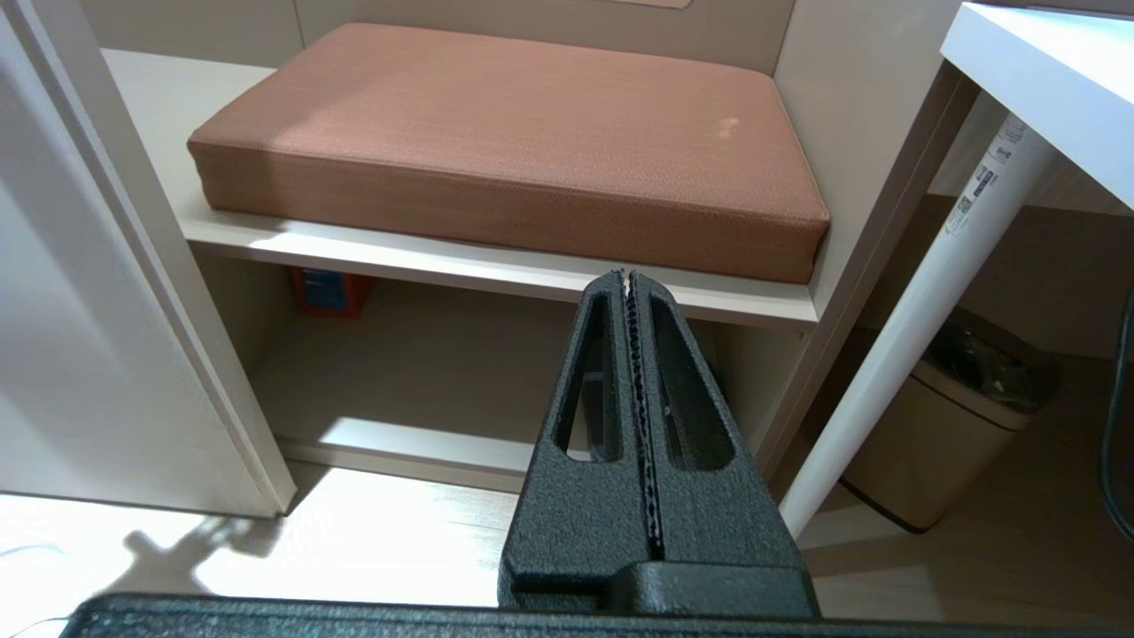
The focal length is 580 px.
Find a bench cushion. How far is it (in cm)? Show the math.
Pixel: (438, 134)
Opposite edges: (224, 107), (812, 180)
Apparent size = sqrt((812 - 224)^2 + (180 - 107)^2) = 593 px
Physical size: about 66.4 cm
Depth = focal length * physical size / apparent size = 580 * 66.4 / 593 = 64.9 cm
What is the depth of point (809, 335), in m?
0.609
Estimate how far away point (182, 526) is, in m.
0.808
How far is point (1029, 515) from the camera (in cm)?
93.2
